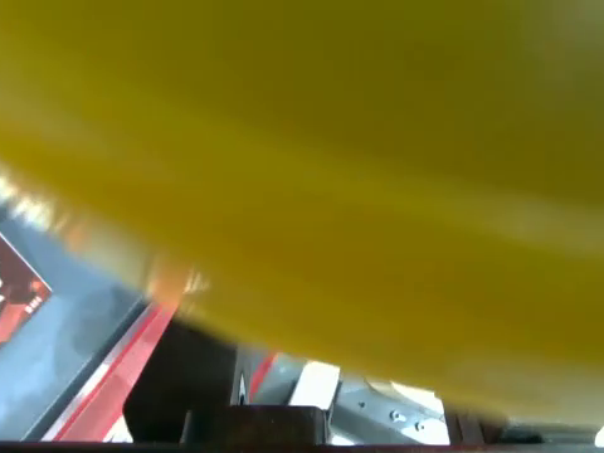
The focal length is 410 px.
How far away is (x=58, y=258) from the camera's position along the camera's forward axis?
11.49 inches

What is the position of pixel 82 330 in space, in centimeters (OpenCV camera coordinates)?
(-14.2, 6.7, 26.8)

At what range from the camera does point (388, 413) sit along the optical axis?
0.404 metres

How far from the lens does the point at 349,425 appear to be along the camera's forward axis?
0.392 m

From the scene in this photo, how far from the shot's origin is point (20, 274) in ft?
0.788

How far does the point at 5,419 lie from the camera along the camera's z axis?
234mm

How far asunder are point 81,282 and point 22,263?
0.051m

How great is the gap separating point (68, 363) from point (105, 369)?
22 millimetres

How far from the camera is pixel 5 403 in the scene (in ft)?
0.782

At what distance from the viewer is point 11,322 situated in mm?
250

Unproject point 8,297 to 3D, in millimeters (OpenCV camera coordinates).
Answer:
(-169, 41, 237)

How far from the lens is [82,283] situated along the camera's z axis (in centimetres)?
28.4

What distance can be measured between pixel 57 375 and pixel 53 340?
23mm

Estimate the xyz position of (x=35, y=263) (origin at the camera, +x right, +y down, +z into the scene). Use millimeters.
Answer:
(-184, 26, 287)

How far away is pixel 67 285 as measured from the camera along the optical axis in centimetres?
28.2
